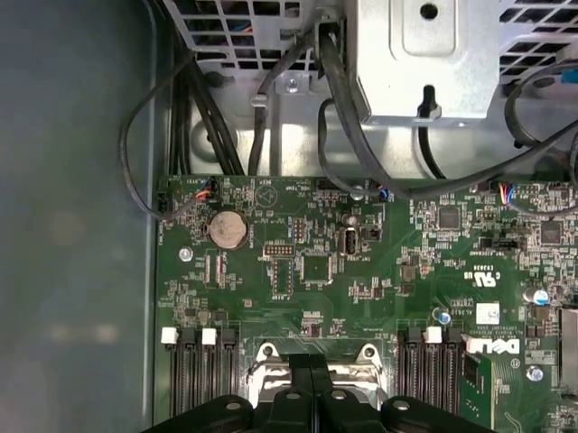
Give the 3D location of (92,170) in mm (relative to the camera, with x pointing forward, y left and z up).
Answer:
(140, 76, 19)

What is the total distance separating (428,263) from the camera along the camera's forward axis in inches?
7.83

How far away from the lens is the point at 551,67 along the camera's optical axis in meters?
0.186

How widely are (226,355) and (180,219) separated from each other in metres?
0.079

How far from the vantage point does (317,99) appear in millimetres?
214

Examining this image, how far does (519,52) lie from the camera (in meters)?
0.181

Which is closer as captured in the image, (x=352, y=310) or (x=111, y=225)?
(x=111, y=225)

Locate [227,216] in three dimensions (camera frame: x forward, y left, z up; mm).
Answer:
(193, 32, 2)

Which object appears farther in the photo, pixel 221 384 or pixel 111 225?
pixel 221 384

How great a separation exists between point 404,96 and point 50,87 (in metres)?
0.116

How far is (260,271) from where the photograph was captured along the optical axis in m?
0.198

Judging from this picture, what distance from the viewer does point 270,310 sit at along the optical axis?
0.198 metres

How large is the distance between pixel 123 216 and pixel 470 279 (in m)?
0.184

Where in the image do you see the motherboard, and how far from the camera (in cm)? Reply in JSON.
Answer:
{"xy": [316, 271], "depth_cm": 19.9}

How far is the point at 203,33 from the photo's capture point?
16.9cm

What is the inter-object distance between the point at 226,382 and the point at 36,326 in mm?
111

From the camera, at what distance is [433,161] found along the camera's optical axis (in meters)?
0.201

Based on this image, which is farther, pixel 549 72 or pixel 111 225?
pixel 549 72
